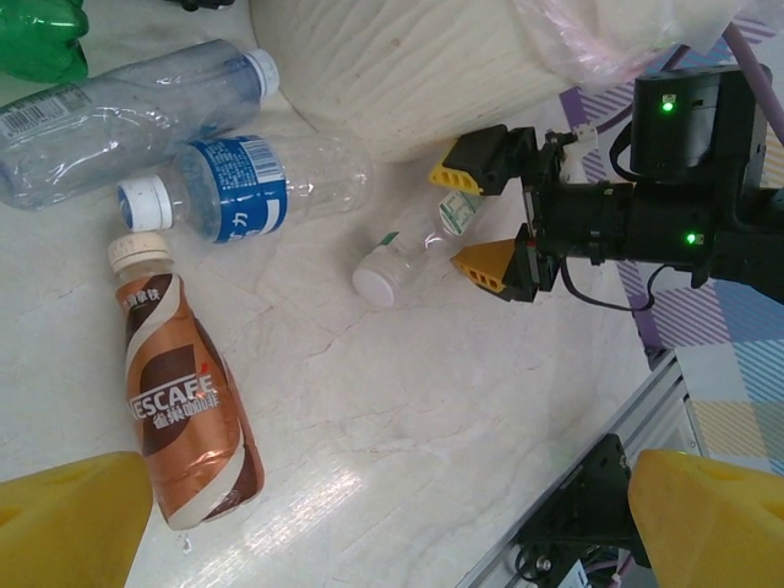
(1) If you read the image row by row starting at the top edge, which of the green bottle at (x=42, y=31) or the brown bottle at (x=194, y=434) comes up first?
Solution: the green bottle
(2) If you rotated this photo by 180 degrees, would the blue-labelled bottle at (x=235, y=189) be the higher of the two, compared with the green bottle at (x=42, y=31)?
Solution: yes
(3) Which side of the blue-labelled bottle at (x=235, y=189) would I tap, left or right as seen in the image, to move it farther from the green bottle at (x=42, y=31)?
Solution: left
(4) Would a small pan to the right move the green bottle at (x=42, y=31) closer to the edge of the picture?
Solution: yes
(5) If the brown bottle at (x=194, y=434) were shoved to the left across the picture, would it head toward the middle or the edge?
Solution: the edge
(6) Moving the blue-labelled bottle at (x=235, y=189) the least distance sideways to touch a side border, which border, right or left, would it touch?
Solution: left
